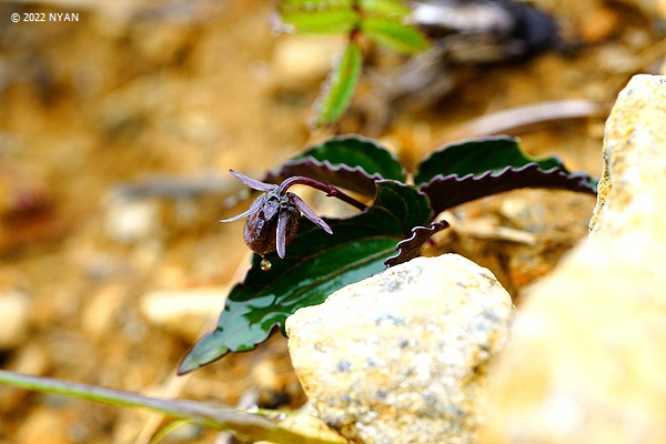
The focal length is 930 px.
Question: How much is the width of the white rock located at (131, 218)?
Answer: 1.0 cm

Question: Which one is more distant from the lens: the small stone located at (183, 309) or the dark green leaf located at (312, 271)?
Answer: the small stone

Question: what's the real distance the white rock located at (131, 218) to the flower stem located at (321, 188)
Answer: 7.0 cm

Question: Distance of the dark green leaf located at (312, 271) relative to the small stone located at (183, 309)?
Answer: 3.3 cm

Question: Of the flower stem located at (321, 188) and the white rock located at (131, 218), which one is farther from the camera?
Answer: the white rock

